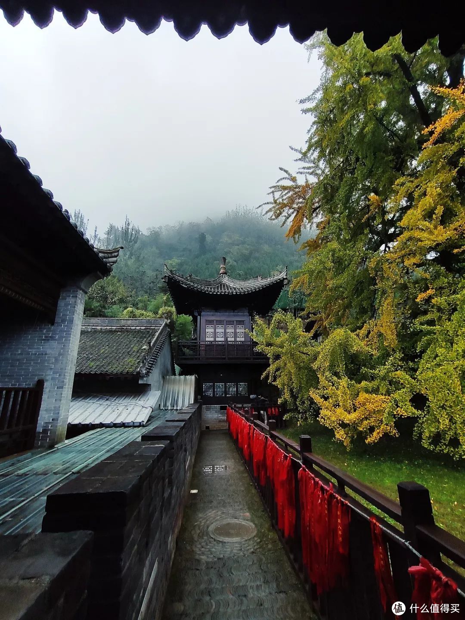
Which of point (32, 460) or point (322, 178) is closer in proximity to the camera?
point (32, 460)

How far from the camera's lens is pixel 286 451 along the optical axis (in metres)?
3.49

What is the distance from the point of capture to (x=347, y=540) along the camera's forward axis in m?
1.93

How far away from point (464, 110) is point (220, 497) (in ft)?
24.7

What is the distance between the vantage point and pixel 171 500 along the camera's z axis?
10.5 ft

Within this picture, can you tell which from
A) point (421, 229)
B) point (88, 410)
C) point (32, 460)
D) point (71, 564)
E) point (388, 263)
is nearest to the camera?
point (71, 564)

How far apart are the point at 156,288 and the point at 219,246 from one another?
3472 centimetres

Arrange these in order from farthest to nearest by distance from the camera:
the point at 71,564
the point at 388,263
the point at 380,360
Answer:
the point at 380,360 > the point at 388,263 > the point at 71,564

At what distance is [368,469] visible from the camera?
6293 mm

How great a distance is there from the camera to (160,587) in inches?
99.0

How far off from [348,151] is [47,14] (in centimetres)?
709

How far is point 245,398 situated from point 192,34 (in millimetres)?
16460

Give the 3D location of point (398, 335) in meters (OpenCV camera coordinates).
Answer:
(3.74, 0.57, 6.38)

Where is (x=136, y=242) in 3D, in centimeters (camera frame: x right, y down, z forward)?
(-2311, -1636, 6812)

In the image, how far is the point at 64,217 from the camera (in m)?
3.75

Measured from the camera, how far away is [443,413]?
178 inches

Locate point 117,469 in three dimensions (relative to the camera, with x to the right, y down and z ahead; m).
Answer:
(-0.76, 1.05, 1.87)

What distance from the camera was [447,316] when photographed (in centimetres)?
496

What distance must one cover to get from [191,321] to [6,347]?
73.3 ft

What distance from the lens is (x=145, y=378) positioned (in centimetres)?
955

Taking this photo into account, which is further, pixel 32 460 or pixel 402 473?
pixel 402 473

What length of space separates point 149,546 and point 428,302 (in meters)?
6.45

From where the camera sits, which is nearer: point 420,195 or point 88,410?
point 420,195
